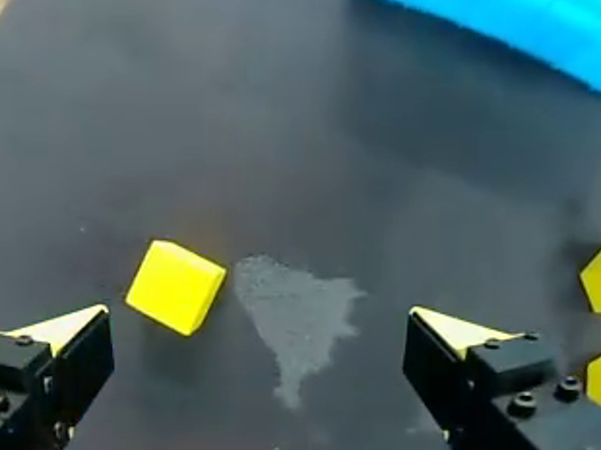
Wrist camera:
**Hit the yellow cube near <175, 284> sideways toward the farthest side edge of the frame. Which way is that, right or left?
[A] left
[B] right**
B

**Is the yellow cube near <175, 284> more or less of a hazard to an arm working on the right side of the view than to one on the left?
[A] more
[B] less**
B

